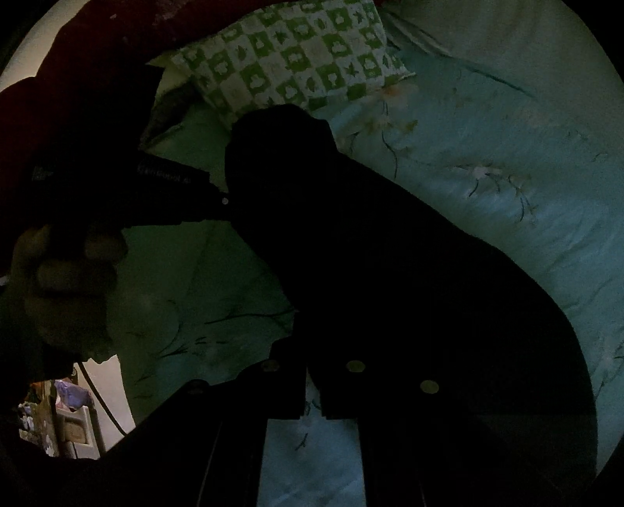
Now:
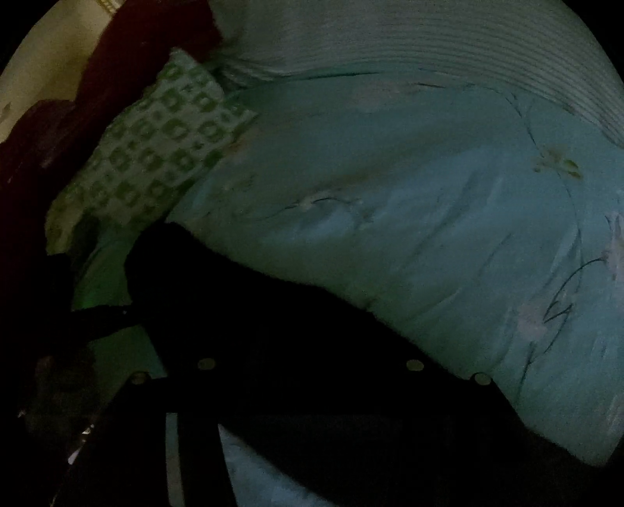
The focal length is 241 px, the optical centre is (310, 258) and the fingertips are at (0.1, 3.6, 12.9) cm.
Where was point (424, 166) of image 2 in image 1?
[572, 195]
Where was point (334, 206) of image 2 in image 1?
[507, 187]
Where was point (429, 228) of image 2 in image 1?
[569, 245]
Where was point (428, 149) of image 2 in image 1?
[575, 183]
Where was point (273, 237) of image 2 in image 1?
[442, 185]
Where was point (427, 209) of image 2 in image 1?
[570, 230]
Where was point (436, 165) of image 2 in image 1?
[579, 199]
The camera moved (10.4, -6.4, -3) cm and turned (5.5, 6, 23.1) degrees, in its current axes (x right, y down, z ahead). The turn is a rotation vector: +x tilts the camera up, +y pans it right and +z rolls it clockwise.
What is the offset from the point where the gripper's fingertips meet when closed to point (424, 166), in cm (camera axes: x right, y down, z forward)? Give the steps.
In image 1: (572, 195)
Lens distortion: too large to triangulate
Estimated depth: about 18.5 cm
Right of the camera: about 10.1 cm
Down from the camera: about -8.1 cm
From the fingertips = (right, down, depth) - fingertips = (10.1, -8.1, 18.5) - (0.1, 3.6, 12.9) = (10.0, -11.7, 5.6) cm
If I closed now, would that point be between the fingertips? no
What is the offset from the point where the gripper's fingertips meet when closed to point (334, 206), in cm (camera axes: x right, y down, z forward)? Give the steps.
In image 1: (507, 187)
Lens distortion: too large to triangulate
Estimated depth: about 21.6 cm
Right of the camera = (x - centre x) * depth / focal length = (334 - 310) * 21.6 / 241 = 2.2 cm
Down from the camera = (y - centre y) * depth / focal length = (206 - 258) * 21.6 / 241 = -4.7 cm
From the fingertips = (right, down, depth) - fingertips = (2.2, -4.7, 21.6) - (0.1, 3.6, 12.9) = (2.1, -8.3, 8.7) cm
If I closed now, would that point be between the fingertips? no
